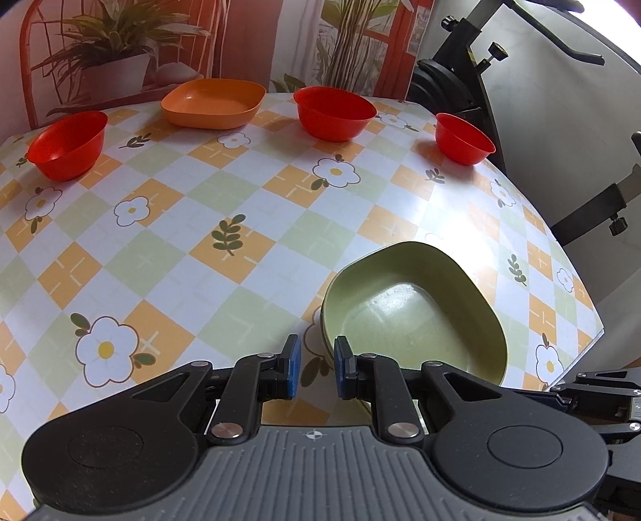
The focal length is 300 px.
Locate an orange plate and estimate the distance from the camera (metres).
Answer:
(214, 102), 0.405 metres

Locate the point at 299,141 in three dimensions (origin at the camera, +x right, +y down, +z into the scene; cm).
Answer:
(-2.0, -17.2, 37.7)

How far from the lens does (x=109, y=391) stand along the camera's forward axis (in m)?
0.162

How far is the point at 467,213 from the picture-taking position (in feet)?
1.196

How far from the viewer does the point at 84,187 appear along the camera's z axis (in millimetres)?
261

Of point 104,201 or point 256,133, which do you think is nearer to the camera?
point 104,201

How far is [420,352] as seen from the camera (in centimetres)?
21.3

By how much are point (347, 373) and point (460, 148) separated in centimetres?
44.3

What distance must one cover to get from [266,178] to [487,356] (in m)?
0.282

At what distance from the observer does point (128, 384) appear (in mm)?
169

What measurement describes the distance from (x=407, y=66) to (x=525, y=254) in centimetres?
60.7

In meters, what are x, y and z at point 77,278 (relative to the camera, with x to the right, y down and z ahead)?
(-0.207, 0.008, 0.202)

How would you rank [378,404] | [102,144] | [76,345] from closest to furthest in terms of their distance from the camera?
[378,404] < [76,345] < [102,144]

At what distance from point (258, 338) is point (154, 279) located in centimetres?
10.0

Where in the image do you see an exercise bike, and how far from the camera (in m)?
(473, 60), 0.589 m

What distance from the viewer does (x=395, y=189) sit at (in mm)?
354

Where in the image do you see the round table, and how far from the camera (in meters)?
[168,249], 0.241 meters

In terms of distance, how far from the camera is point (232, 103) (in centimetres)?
41.3

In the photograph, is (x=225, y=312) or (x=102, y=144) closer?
(x=225, y=312)

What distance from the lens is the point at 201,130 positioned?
1.170 feet
